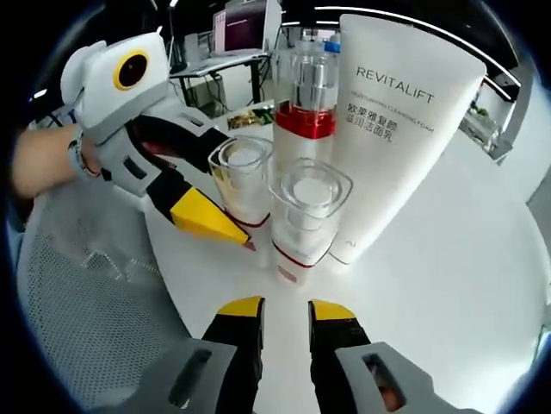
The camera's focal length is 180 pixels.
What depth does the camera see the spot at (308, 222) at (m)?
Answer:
0.071 metres
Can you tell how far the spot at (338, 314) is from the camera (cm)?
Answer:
8.4 centimetres
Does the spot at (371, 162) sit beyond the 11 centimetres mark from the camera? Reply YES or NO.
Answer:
NO
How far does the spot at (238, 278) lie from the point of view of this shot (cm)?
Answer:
16.3 centimetres
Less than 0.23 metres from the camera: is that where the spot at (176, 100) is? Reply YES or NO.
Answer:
YES
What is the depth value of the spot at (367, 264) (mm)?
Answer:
170 millimetres
